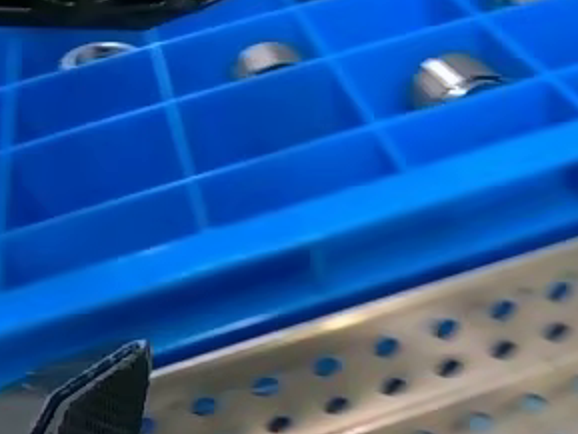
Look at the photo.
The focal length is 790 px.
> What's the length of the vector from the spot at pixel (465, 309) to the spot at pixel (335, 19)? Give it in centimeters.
Around 14.6 cm.
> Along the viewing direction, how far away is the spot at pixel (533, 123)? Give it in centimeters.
About 22.9 cm from the camera.
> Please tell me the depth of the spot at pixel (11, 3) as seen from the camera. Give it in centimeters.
About 16.5 cm from the camera.
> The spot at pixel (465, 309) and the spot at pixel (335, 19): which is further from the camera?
The spot at pixel (335, 19), I'd say.
